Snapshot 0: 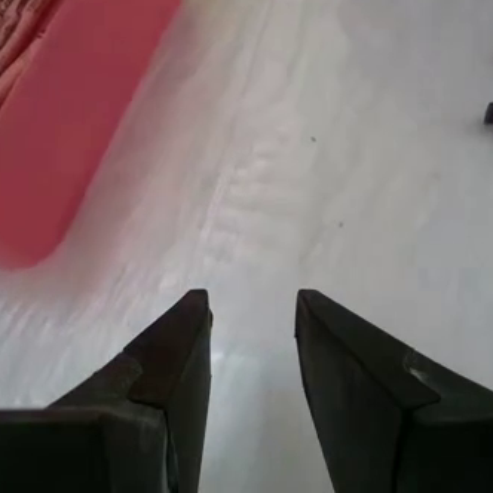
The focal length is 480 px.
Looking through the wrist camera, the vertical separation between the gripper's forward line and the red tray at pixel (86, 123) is 3.2 centimeters up.
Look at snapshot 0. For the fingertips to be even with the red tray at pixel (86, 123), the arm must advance 8.7 centimeters.
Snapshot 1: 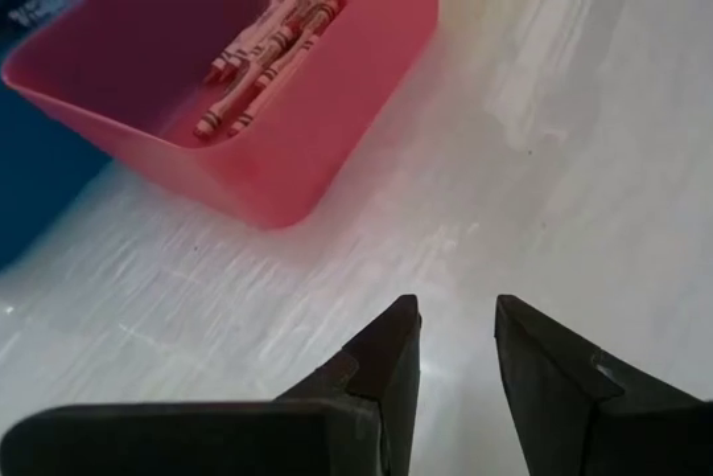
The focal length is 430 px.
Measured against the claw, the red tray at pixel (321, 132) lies left.
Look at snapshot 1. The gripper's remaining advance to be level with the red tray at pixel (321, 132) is 9.2 centimeters.
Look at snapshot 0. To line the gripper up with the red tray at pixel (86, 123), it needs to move 5.6 centimeters left.
